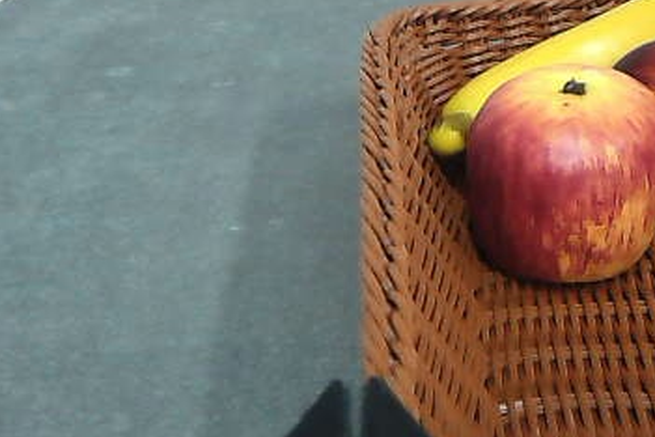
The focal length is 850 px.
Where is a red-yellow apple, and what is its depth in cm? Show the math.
Pixel: (570, 167)
Endpoints: (570, 66), (570, 281)
Size in the image = 281 - 66 = 215 px
Physical size ≈ 7.3 cm
Distance from the camera = focal length × physical size / size in the image = 850 × 7.3 / 215 = 28.9 cm
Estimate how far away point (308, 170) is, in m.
0.401
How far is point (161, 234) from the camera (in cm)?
36.8
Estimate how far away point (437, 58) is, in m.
0.391
